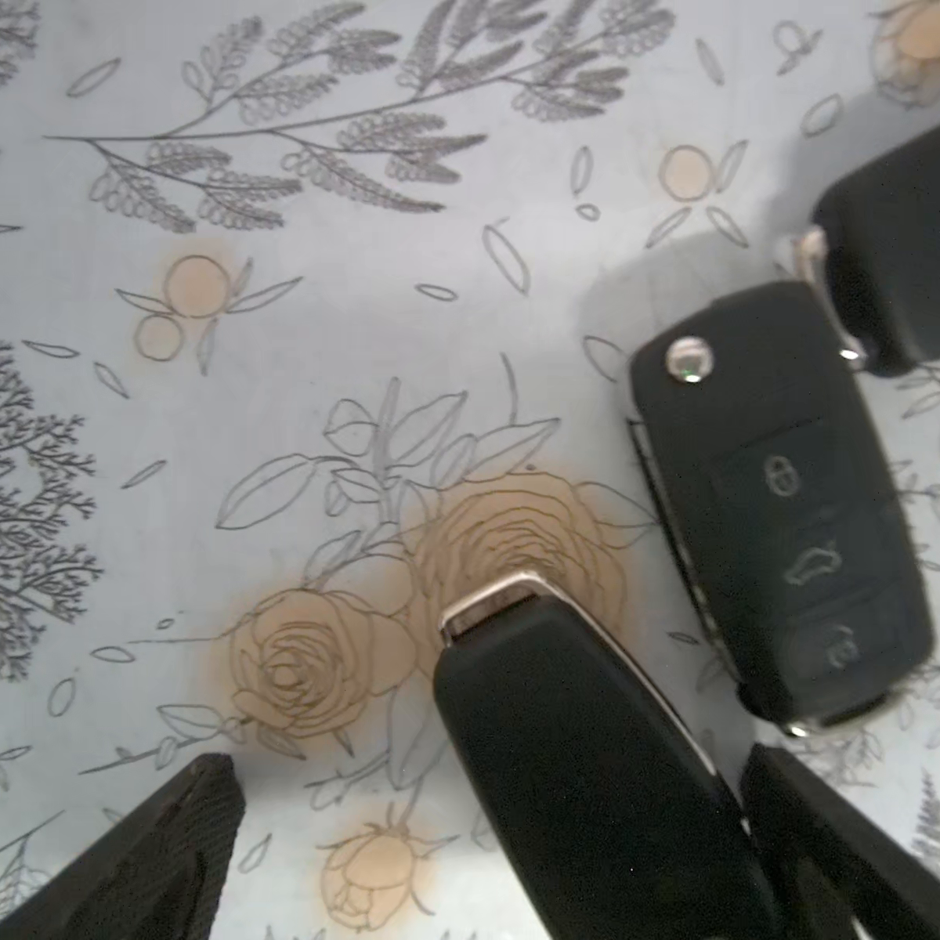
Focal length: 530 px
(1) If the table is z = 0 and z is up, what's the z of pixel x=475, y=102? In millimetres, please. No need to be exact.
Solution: approximately 0 millimeters
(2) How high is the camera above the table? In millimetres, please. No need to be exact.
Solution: approximately 96 millimeters
